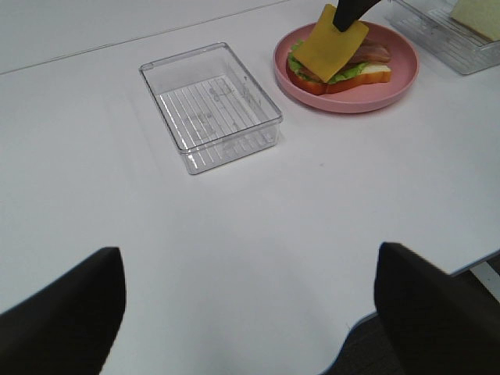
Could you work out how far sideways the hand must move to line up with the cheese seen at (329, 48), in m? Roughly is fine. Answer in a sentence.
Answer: I need to move sideways to line up with the cheese seen at (329, 48), and the move is 0.11 meters to the right.
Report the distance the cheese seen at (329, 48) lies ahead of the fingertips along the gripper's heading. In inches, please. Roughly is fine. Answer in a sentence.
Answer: The forward offset of the cheese seen at (329, 48) from the gripper's fingertips along the tool axis is 17 inches.
